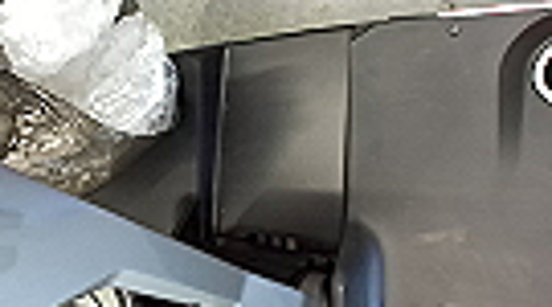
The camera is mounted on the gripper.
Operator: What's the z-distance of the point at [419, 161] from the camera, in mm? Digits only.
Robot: 332
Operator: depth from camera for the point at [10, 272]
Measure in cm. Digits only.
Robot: 14.3
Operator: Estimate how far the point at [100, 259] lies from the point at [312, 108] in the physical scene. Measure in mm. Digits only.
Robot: 299
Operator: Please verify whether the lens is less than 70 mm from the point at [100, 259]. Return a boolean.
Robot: False
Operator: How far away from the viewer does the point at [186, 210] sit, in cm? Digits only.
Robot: 46.7
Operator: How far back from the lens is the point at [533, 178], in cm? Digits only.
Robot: 29.5
